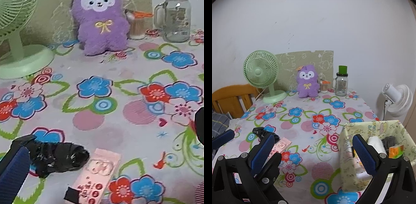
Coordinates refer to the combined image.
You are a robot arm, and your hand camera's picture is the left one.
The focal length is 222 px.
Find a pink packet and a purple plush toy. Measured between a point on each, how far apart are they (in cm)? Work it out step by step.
Pink packet: at (96, 178), depth ≈ 25.5 cm
Purple plush toy: at (102, 16), depth ≈ 55.0 cm
Difference in the image plane ≈ 28.9 cm
Depth difference = 55.0 - 25.5 = 29.5 cm
Distance = sqrt(difference in the image plane^2 + depth difference^2) = sqrt(28.9^2 + 29.5^2) = 41.3 cm
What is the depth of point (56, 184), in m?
0.259
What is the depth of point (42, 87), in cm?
45.9
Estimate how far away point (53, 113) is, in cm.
38.5
